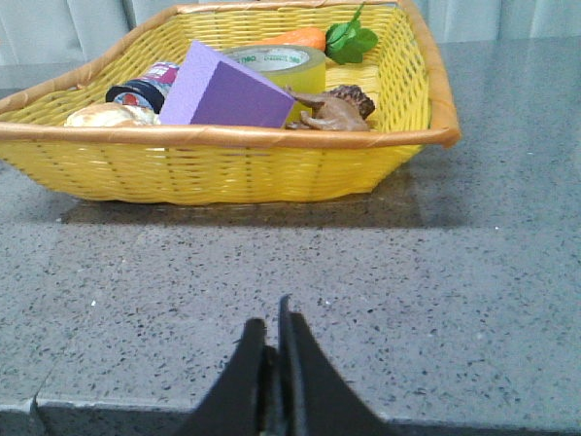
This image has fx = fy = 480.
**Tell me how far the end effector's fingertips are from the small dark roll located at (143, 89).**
approximately 32.6 cm

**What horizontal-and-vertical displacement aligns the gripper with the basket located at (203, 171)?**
left 4.1 cm, up 0.2 cm

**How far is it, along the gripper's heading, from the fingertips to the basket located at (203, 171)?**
approximately 16.8 cm

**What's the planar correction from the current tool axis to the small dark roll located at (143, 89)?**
left 10.6 cm, up 3.5 cm

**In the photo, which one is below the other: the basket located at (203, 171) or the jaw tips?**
the jaw tips

